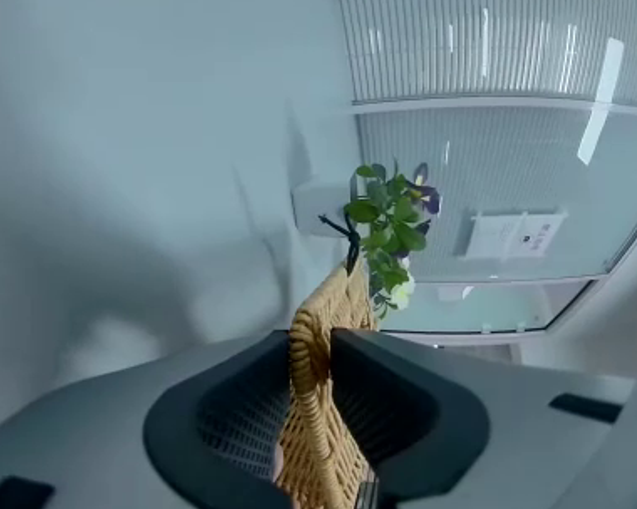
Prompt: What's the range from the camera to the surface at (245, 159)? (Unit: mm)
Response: 179

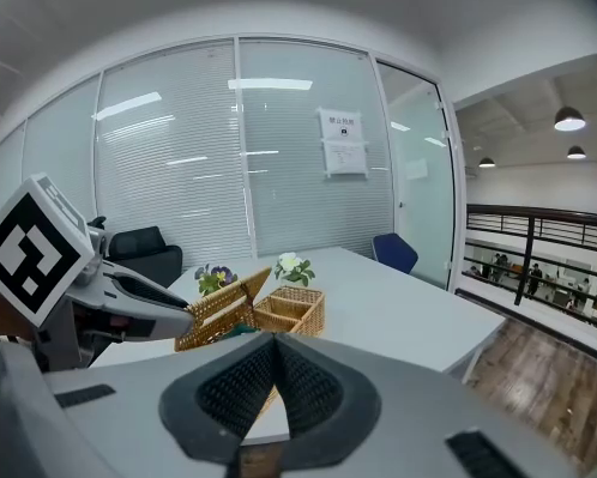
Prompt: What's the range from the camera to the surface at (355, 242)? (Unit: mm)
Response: 1311

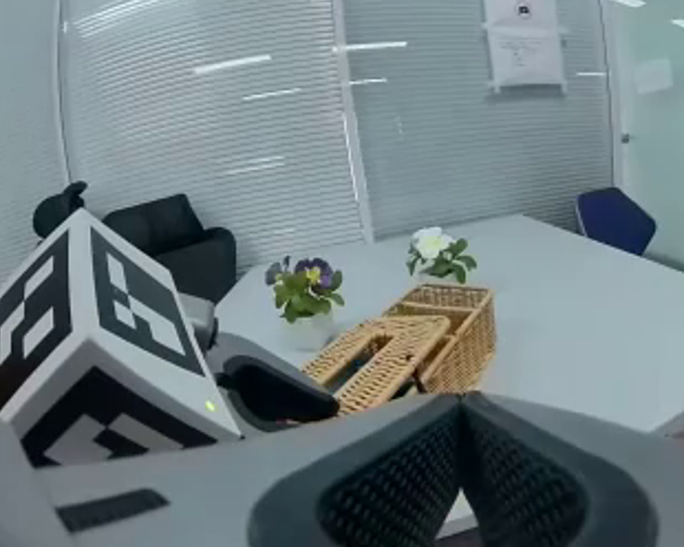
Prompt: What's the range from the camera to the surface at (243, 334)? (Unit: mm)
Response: 699

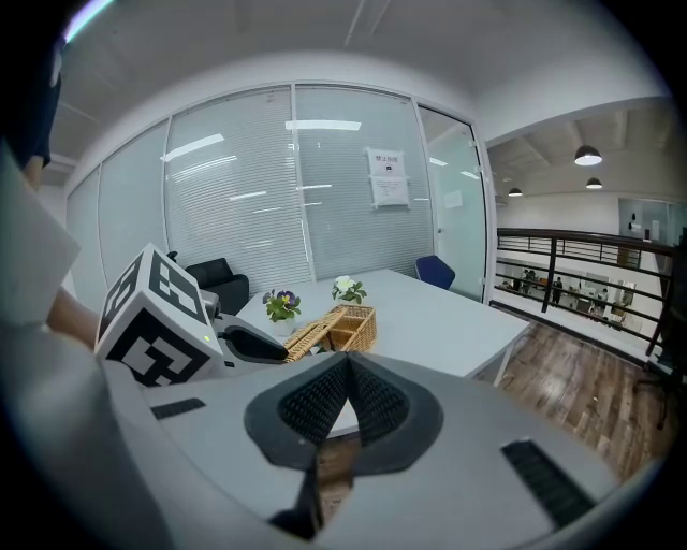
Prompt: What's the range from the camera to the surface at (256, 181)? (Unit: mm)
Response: 941

